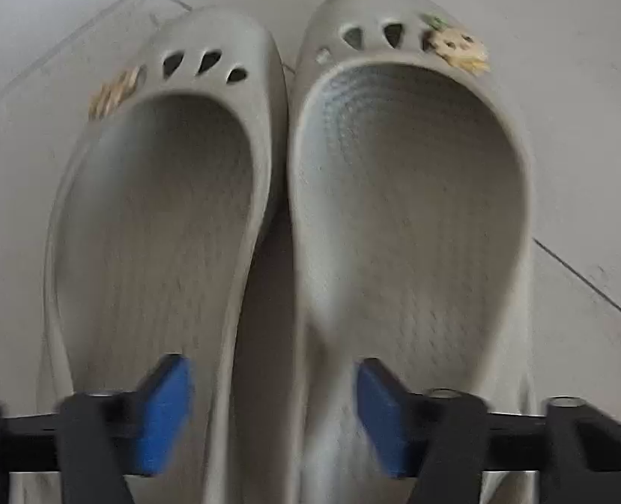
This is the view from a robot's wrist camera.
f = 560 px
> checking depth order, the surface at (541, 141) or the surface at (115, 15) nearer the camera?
the surface at (541, 141)
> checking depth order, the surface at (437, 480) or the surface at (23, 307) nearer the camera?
the surface at (437, 480)
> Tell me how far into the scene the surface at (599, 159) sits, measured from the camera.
21.7 centimetres
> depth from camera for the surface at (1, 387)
19.9 centimetres
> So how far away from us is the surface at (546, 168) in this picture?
21.8 centimetres
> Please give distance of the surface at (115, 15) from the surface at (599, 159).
27.2 centimetres
